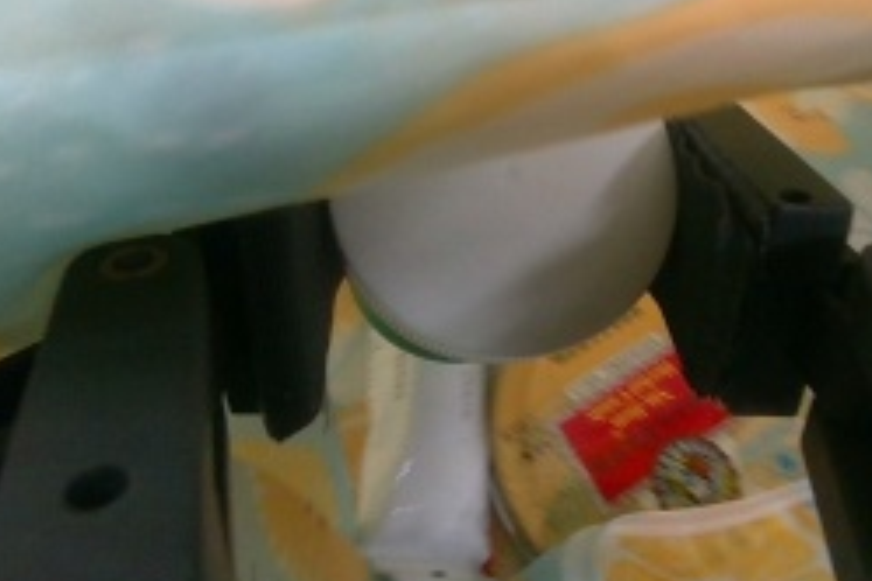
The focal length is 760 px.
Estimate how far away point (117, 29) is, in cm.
7.1
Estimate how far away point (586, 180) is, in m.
0.088
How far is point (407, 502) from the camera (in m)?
0.148
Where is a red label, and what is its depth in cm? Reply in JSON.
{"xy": [653, 414], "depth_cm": 15.4}
